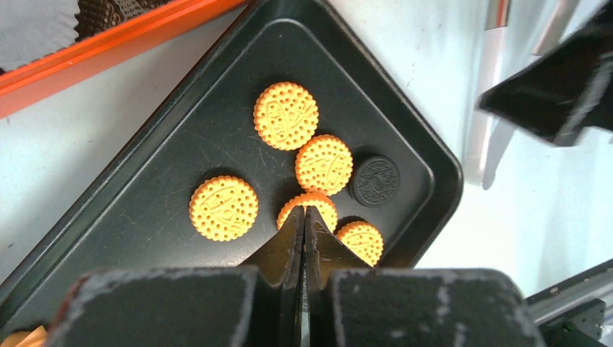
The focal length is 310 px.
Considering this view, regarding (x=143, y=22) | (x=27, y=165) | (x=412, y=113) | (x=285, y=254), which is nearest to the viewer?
(x=285, y=254)

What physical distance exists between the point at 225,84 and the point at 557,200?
1.352 feet

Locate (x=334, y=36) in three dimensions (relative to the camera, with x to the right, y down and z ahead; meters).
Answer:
(0.019, -0.100, 0.224)

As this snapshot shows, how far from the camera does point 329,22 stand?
0.216 metres

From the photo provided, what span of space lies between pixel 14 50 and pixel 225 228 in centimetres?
15.3

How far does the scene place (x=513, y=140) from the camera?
1.088ft

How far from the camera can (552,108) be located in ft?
0.626

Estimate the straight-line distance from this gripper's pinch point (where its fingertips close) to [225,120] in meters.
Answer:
0.107

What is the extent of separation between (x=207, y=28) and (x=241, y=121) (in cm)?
6.5

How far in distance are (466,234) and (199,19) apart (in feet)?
1.051

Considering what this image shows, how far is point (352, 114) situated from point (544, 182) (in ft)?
0.894

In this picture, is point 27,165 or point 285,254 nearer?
point 285,254

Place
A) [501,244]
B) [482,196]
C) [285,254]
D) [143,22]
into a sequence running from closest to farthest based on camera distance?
[285,254]
[143,22]
[482,196]
[501,244]

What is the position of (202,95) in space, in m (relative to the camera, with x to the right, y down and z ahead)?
(-0.072, -0.054, 0.212)

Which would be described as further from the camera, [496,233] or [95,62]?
[496,233]

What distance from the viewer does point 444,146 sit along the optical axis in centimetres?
26.5

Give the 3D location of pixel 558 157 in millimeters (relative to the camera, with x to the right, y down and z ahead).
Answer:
(297, -19, 364)

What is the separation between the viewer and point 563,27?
32.3 centimetres

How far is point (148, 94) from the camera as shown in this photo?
20.1 centimetres

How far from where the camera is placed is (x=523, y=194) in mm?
354

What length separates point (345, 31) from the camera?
8.49 inches

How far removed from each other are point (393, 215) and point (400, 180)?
38 mm

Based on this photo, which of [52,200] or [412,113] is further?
[412,113]

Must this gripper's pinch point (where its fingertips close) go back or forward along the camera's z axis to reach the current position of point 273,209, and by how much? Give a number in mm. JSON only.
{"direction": "forward", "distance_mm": 97}

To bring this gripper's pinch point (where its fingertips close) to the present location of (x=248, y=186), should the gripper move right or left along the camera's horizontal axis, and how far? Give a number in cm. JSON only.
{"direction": "left", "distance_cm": 4.2}

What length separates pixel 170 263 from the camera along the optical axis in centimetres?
22.6

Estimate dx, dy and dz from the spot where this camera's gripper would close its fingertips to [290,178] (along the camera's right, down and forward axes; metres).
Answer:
(-0.012, -0.015, 0.097)
